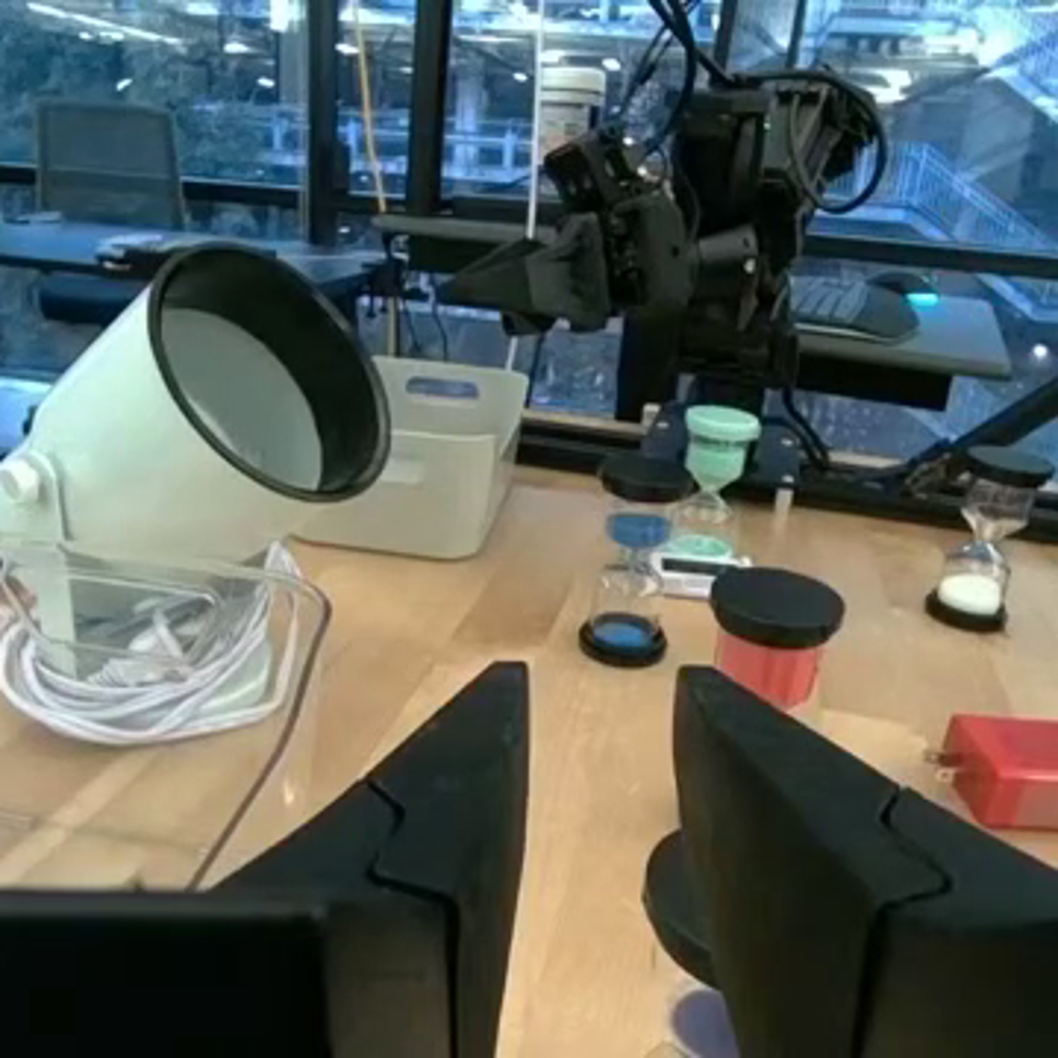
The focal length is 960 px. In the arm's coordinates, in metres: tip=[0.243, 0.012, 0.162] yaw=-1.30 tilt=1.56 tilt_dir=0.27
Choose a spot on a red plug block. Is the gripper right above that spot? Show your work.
Red plug block: pixel (1038, 780)
Where the gripper would land: below the picture
Offset right in the picture ≈ 0.215 m
Offset up in the picture ≈ 0.222 m
Picture right, in the arm's axes = (cos(yaw), sin(yaw)) = (cos(-1.30), sin(-1.30)) = (0.267, -0.964)
Picture up, in the arm's axes = (-sin(yaw), cos(yaw)) = (0.964, 0.267)
Move = offset right · picture right + offset up · picture up = 0.215 · (0.267, -0.964) + 0.222 · (0.964, 0.267) = (0.271, -0.148) m
Target = tip + move = (0.243, 0.012) + (0.271, -0.148) = (0.514, -0.136) m
Distance to move = √(0.271² + (-0.148)²) = 0.309 m
Lined up (within 0.02 m)? 0.309 ≥ 0.02, so no
